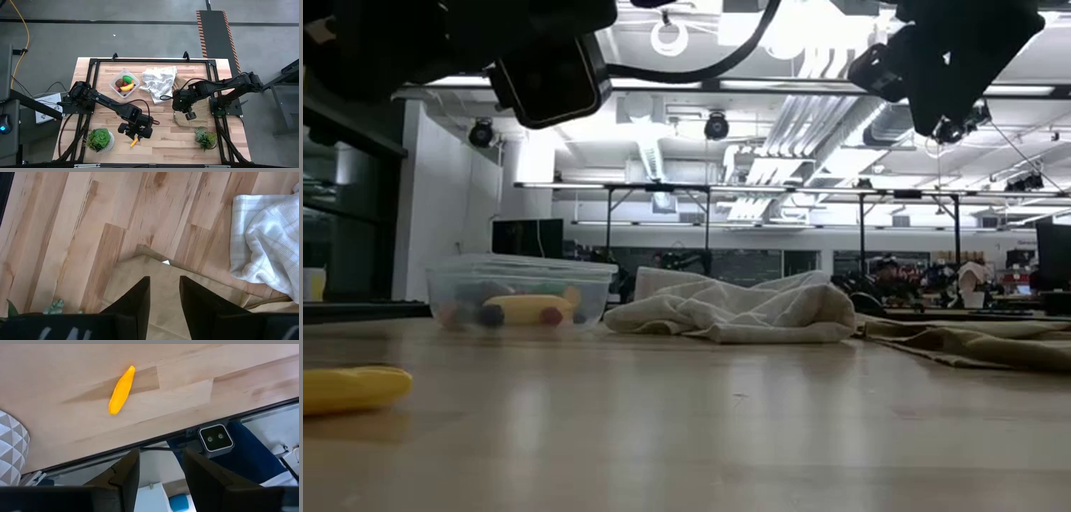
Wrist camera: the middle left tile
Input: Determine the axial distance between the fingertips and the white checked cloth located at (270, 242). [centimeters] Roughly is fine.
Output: 12 cm.
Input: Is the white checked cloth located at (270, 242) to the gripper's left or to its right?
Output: Right.
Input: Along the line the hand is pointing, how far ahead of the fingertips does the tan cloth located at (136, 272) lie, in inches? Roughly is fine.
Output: 6 in.
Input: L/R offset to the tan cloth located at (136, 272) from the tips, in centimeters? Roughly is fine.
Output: Left by 4 cm.
